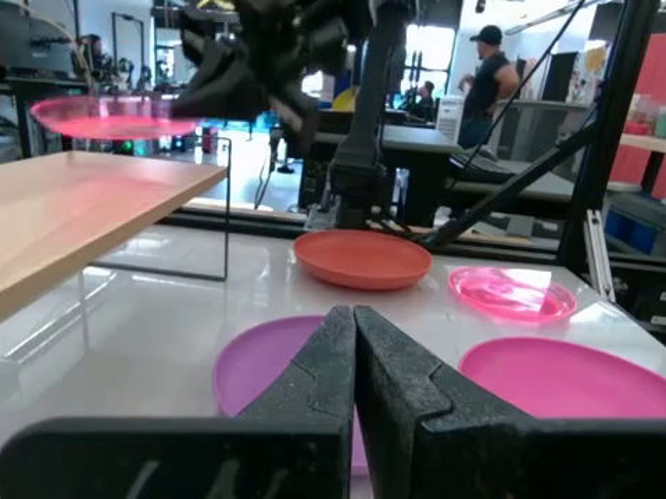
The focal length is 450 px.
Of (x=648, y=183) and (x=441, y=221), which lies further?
(x=648, y=183)

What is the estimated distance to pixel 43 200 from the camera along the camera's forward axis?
0.327 m

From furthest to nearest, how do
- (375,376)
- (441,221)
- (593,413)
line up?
(441,221) > (593,413) > (375,376)

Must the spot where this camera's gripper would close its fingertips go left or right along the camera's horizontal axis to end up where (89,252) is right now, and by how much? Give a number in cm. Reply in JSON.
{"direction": "left", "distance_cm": 15.0}

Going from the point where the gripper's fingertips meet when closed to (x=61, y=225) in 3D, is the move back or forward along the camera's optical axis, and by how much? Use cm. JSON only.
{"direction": "forward", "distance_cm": 17.0}

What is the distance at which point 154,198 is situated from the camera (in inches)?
14.38

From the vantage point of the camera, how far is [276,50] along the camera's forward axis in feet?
1.312

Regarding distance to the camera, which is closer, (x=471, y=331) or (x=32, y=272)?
(x=32, y=272)

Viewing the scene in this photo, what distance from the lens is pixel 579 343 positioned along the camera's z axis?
51.2cm

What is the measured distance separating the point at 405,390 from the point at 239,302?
1.592ft

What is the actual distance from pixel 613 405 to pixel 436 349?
15.9 centimetres

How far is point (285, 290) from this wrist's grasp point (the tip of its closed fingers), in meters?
0.476

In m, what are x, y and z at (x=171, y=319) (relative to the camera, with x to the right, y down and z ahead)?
(-0.176, 0.076, 0.479)

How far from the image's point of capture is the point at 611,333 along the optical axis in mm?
541

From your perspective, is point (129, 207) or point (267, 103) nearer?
point (129, 207)

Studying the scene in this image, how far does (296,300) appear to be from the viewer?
1.823 ft

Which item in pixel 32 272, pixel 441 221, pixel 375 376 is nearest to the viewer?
pixel 375 376

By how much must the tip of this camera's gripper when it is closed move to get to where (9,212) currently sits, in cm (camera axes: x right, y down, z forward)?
(-22.4, -4.5, 18.1)

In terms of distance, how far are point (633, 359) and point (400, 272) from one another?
0.943 feet

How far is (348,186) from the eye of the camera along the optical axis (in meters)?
0.754

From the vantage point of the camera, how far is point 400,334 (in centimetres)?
8.9

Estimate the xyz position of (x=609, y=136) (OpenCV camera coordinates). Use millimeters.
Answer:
(415, -170, 692)

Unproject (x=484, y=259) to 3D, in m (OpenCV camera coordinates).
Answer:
(0.253, 0.018, 0.766)

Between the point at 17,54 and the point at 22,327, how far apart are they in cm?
407.5

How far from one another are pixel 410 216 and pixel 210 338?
742 millimetres

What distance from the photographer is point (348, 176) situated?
746mm

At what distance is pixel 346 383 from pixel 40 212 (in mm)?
311
